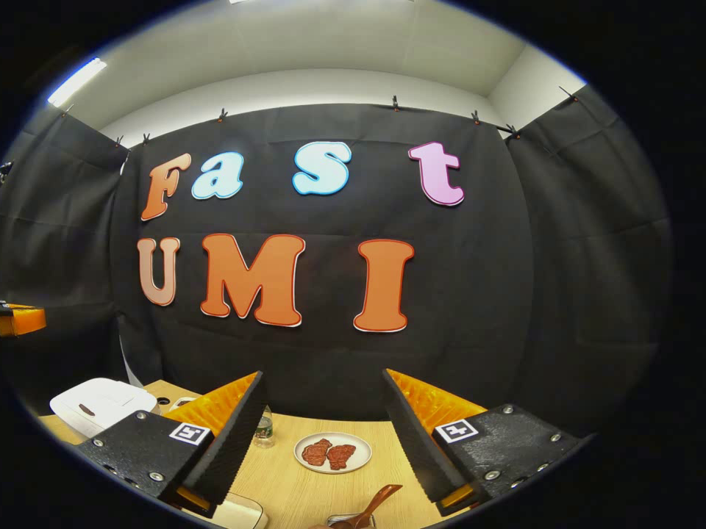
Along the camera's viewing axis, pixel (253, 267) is 0.70 meters out.
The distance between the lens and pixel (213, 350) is 0.68 meters.
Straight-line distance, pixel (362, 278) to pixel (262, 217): 0.39 meters.
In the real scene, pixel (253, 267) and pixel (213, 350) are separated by 0.39 meters, point to point.
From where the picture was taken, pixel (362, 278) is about 0.71 meters away.
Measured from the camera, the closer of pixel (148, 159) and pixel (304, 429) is pixel (304, 429).
